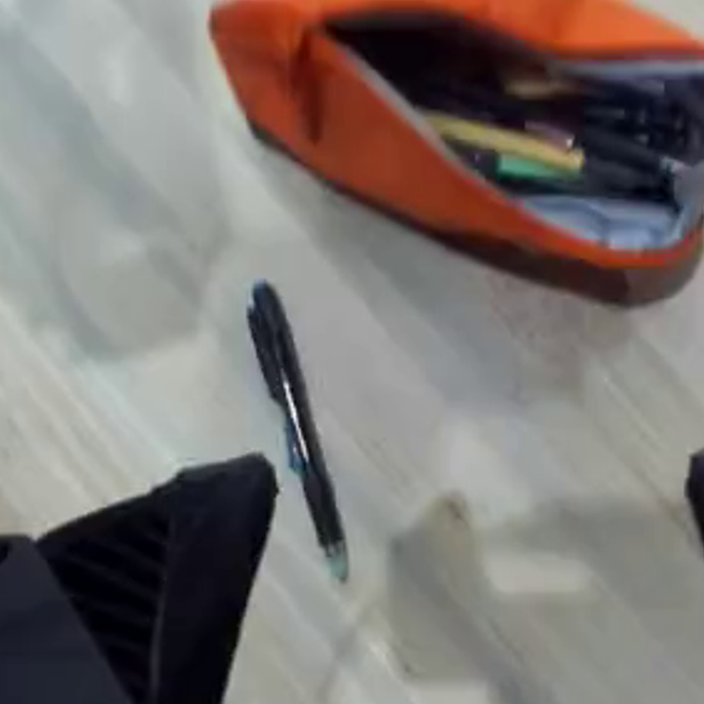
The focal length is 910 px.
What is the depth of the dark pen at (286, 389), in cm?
43.2
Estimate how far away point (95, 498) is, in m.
0.442
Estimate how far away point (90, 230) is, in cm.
45.1
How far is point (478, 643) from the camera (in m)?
0.419
